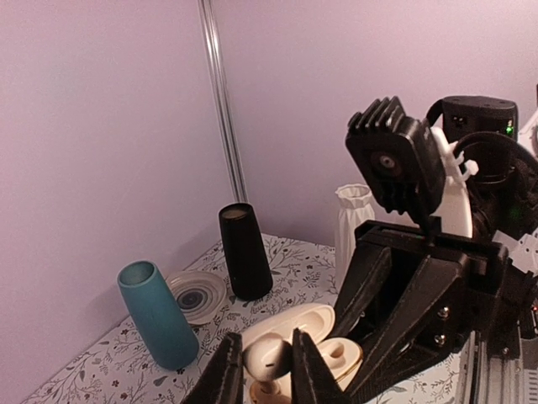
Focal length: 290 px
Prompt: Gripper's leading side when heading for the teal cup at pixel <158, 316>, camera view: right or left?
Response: Left.

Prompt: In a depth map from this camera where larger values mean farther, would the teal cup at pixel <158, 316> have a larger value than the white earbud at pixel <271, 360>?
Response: Yes.

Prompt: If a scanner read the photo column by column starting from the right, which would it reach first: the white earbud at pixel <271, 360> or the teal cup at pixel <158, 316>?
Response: The white earbud.

